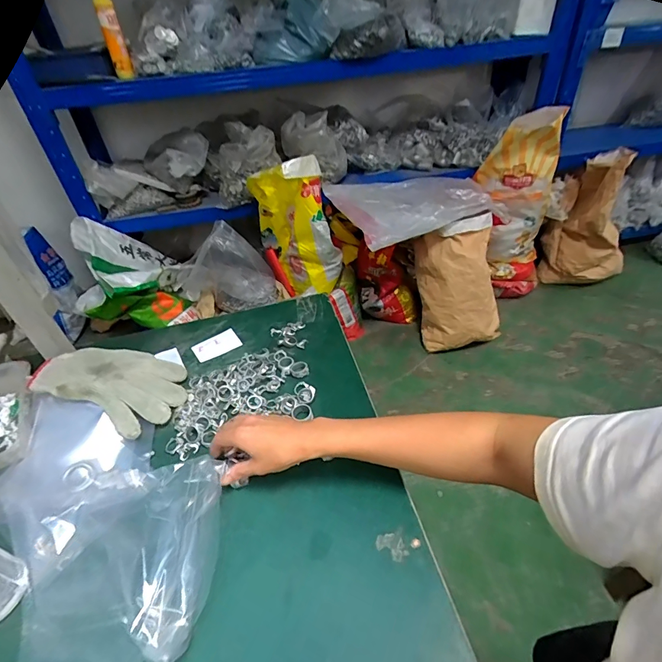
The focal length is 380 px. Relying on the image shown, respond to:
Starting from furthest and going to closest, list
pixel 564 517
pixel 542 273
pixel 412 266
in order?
pixel 542 273, pixel 412 266, pixel 564 517

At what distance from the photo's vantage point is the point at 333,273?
1.587 m

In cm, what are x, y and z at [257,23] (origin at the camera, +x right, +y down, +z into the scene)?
(-24.4, -102.8, 131.7)

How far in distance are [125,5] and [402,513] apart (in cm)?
188.3

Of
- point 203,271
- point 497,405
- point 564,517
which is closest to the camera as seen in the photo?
point 564,517

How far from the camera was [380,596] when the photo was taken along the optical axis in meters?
0.363

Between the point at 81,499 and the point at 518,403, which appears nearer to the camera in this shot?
the point at 81,499

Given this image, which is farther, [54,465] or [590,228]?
[590,228]

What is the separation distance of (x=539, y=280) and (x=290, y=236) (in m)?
1.274

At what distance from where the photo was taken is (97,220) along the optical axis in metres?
1.505

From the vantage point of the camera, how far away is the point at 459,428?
1.277 ft

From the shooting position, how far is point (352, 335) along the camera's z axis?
1.767 meters

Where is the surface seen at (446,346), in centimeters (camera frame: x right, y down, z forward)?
(48.5, 6.6, 159.5)

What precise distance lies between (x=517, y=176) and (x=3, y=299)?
1746 mm

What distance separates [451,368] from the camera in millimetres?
1535

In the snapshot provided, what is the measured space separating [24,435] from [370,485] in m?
0.464

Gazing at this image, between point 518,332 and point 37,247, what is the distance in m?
2.125

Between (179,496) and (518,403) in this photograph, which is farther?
(518,403)

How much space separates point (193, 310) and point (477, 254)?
1139mm

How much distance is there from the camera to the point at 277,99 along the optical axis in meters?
1.556

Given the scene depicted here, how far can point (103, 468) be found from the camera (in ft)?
1.613

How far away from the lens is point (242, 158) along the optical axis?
1498 mm

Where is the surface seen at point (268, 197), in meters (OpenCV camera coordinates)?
(-0.223, -0.482, 1.406)
